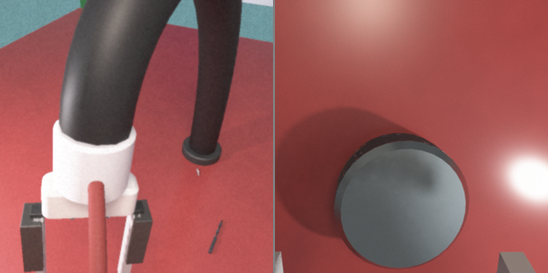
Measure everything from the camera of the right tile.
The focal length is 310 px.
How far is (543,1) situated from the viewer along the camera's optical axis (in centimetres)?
21.4

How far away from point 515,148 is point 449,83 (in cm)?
7.1

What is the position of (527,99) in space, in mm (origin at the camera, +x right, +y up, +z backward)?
(84, 27, -226)

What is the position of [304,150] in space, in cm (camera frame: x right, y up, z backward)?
(-7.1, -0.9, -20.2)

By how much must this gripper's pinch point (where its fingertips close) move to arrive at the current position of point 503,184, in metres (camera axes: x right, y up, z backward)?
(0.078, 0.022, -0.105)

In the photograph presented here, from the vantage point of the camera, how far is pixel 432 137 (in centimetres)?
21.8

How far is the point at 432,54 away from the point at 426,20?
0.022m

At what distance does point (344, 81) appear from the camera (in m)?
0.199

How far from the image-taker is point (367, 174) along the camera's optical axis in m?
0.178

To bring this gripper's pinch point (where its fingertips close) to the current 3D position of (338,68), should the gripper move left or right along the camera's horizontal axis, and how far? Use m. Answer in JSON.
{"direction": "left", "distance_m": 0.039}

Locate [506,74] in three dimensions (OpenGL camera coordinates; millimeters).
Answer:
(67, 44, -219)

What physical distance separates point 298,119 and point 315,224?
0.075 meters

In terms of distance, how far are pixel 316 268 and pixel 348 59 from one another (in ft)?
0.493

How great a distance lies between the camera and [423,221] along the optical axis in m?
0.190

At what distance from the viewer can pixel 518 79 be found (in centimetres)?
22.2

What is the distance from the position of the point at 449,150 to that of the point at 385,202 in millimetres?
65

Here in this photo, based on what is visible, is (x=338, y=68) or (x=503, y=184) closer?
(x=338, y=68)

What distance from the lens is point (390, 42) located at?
0.200 metres

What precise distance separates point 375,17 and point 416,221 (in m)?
0.132

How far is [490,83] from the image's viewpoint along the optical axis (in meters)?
0.218

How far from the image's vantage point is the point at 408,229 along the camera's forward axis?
189mm
